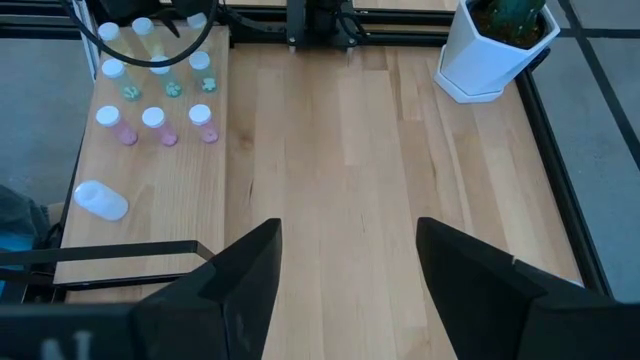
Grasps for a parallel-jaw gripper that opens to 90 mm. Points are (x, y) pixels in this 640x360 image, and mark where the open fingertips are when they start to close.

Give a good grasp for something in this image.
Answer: [[145, 137], [177, 120]]

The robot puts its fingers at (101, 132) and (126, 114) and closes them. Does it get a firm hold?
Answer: Yes

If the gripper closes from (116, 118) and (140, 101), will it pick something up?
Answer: No

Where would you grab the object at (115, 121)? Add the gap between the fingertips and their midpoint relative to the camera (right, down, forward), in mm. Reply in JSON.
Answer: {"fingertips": [[102, 137], [133, 116]], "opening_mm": 46, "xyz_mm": [-264, -67, 421]}

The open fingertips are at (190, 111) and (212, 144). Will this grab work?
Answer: Yes

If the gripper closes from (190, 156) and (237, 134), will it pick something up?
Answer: No

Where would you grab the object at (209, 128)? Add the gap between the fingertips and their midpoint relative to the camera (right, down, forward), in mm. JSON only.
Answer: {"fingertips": [[188, 131], [221, 119]], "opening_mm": 46, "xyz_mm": [-153, -71, 435]}

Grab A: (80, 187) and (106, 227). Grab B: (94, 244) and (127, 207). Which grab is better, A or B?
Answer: A

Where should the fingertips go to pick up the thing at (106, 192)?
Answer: [[86, 220], [117, 183]]

